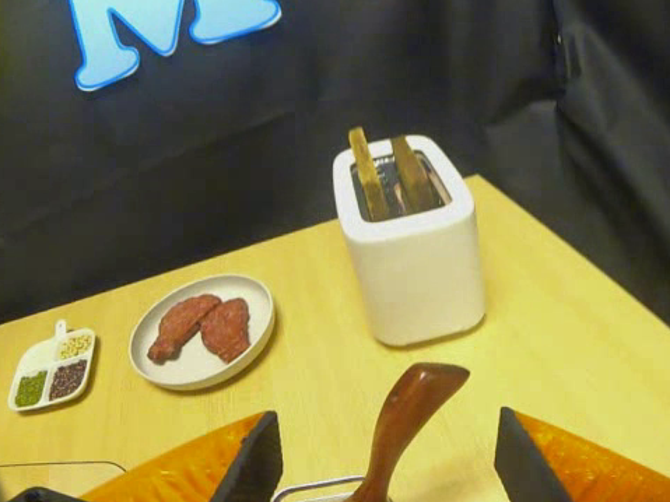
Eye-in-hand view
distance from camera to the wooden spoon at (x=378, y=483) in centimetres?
20.9 cm
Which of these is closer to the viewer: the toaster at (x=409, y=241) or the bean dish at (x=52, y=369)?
the toaster
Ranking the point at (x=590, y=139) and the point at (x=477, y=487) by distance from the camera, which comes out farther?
the point at (x=590, y=139)
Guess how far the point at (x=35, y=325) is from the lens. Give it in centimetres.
68.8 cm
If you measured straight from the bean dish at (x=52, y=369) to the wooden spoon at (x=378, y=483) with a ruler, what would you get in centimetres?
54.9 cm
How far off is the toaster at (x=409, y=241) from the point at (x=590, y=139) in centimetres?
62.0 cm
